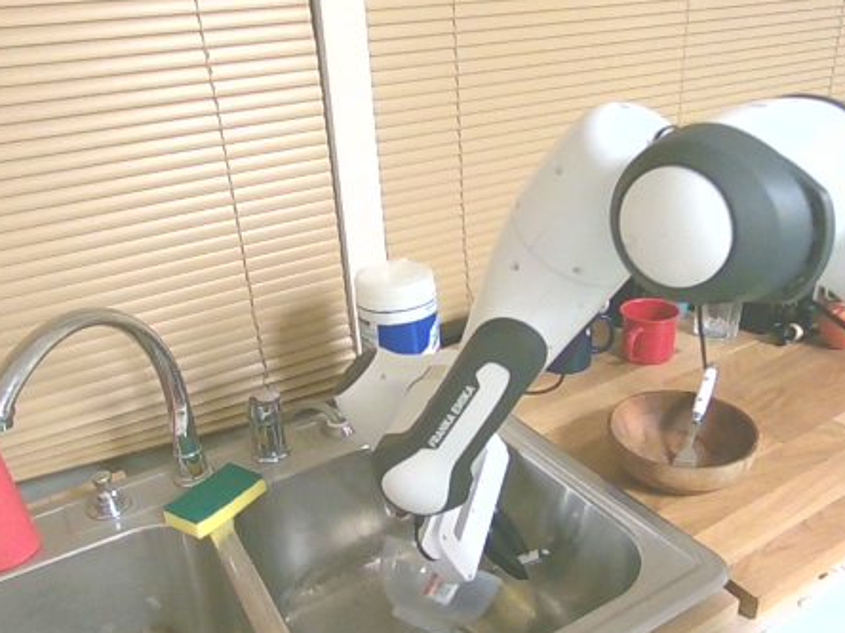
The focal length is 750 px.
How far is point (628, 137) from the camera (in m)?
0.505
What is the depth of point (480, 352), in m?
0.597
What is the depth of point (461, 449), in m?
0.654
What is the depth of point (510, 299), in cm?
58.7
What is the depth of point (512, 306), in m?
0.587
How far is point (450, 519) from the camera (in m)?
0.827
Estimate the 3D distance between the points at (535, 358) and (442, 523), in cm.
30.6
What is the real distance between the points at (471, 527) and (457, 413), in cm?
27.1
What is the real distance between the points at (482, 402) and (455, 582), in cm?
29.8
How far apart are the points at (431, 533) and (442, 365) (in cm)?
19.0
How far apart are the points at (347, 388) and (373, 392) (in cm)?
2.9
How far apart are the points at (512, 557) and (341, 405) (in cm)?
29.4
